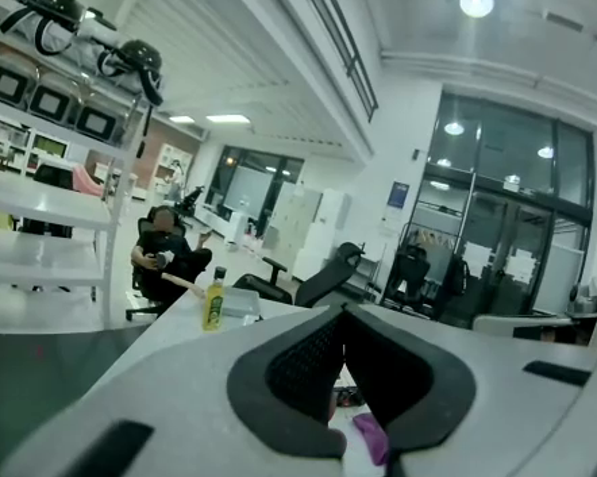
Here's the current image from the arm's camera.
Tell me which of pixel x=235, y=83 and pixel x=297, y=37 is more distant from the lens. pixel x=235, y=83
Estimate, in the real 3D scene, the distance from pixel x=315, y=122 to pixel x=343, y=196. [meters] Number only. 1.37
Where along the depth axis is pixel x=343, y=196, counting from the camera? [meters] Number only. 3.38
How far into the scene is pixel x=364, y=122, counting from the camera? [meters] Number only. 2.61
